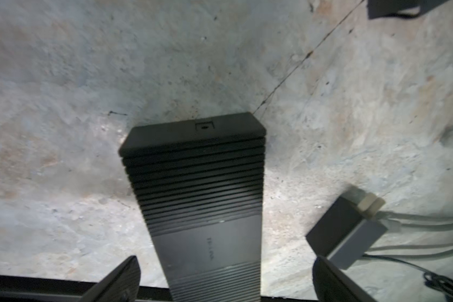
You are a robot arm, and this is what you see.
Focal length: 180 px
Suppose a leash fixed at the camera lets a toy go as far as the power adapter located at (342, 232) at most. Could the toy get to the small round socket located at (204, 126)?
yes

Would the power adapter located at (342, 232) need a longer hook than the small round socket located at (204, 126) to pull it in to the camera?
yes

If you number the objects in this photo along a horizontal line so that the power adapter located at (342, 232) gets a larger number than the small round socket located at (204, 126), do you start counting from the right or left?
left

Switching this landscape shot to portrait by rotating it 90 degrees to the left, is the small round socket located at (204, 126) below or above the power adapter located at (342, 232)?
below

